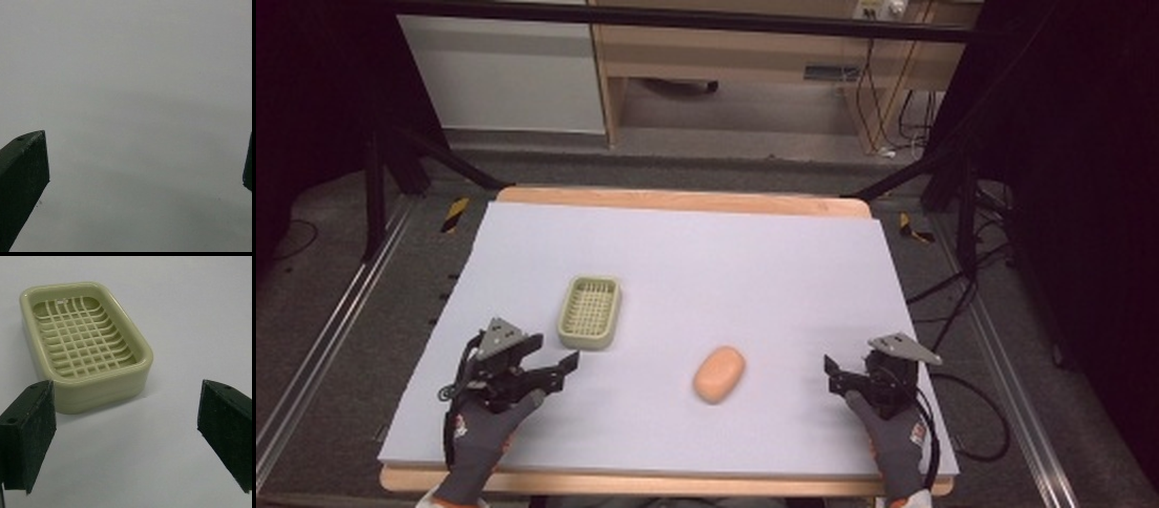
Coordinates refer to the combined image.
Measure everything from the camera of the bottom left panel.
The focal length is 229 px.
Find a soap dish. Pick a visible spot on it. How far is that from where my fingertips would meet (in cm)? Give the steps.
Where the fingertips would meet: at (122, 397), depth ≈ 11.4 cm
Soap dish: at (85, 343), depth ≈ 19.8 cm
Forward = object depth - fingertip depth = 19.8 - 11.4 = 8.4 cm
Right of the fingertips ≈ -2.5 cm
Down from the fingertips ≈ -4.1 cm
Total distance = sqrt(forward^2 + right^2 + down^2) = sqrt(8.4^2 + (-2.5)^2 + (-4.1)^2) = 9.7 cm
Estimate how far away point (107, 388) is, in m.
0.16
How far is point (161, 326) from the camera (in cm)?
24.8
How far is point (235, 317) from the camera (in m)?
0.28
